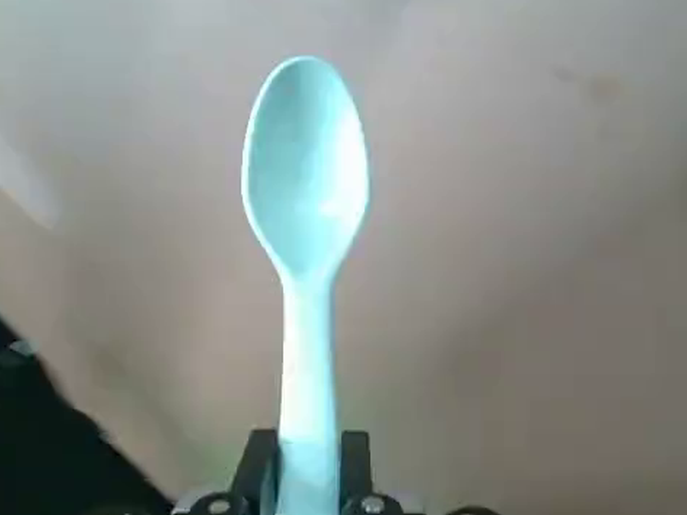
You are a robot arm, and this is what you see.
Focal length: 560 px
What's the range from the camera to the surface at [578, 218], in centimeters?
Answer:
26.1 cm
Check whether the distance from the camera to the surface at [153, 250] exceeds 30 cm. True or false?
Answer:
true
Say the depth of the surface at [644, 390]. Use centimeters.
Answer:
28.6 cm
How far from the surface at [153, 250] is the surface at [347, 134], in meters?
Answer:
0.363 m
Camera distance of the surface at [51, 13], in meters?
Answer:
0.402 m
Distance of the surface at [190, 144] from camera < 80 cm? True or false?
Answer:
true
